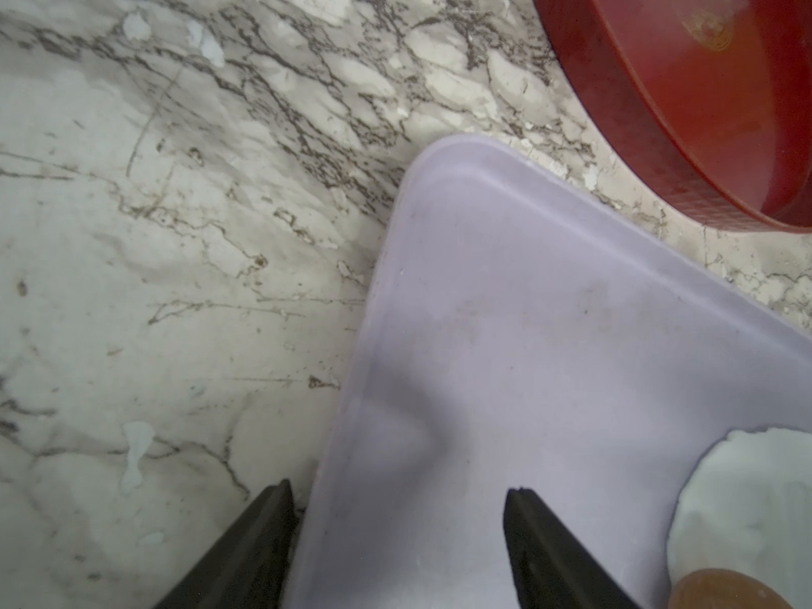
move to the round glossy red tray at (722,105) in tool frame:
right by 8 inches, up by 4 inches, forward by 7 inches
